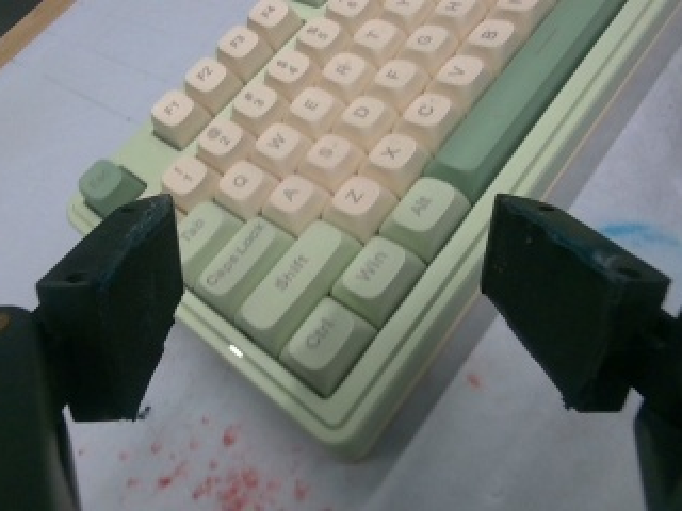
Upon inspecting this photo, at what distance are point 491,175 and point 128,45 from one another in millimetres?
244

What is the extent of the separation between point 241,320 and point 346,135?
71 mm

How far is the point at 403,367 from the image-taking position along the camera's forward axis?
0.123 m

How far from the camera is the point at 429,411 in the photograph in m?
0.134

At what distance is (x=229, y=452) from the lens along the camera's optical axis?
0.140 m

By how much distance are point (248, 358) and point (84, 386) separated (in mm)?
60

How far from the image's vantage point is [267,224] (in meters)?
0.141

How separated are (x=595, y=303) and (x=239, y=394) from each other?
11.0 centimetres

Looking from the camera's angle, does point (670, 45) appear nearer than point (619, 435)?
No

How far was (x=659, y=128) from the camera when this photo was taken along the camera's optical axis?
0.160 meters

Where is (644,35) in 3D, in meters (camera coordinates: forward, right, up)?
(0.159, 0.101, 0.074)

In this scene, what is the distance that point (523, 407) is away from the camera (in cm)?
12.8

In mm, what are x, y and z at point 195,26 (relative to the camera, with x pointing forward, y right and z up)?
(265, -86, 135)

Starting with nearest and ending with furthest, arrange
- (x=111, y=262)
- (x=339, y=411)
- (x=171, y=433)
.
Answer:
(x=111, y=262), (x=339, y=411), (x=171, y=433)

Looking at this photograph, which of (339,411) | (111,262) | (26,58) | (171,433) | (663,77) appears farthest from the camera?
(26,58)

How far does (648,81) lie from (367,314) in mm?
135

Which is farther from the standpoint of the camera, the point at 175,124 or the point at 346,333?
the point at 175,124

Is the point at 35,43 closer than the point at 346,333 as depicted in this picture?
No

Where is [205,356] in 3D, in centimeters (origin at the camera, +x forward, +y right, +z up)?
(15.8, -4.8, -3.6)

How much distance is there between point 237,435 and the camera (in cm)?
14.2

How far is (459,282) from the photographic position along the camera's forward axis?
0.424ft

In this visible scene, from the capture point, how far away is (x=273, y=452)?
0.137 m
